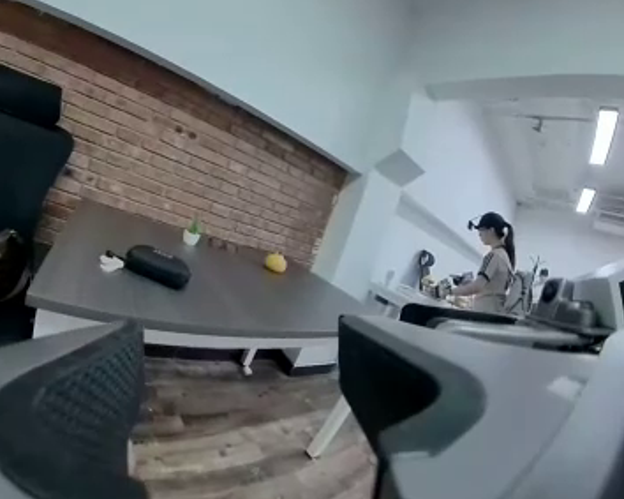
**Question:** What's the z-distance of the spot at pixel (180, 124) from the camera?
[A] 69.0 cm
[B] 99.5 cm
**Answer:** [B]

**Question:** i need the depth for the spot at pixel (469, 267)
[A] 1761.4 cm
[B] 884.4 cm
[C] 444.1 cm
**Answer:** [C]

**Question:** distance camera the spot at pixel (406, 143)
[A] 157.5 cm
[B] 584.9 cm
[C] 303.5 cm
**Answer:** [A]

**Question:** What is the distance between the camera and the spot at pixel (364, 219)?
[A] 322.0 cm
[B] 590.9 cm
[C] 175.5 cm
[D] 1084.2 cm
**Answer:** [C]

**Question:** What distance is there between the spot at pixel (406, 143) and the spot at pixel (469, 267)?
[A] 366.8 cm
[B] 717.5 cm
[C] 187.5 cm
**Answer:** [A]

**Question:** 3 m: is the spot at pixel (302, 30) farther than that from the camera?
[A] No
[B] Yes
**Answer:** [A]

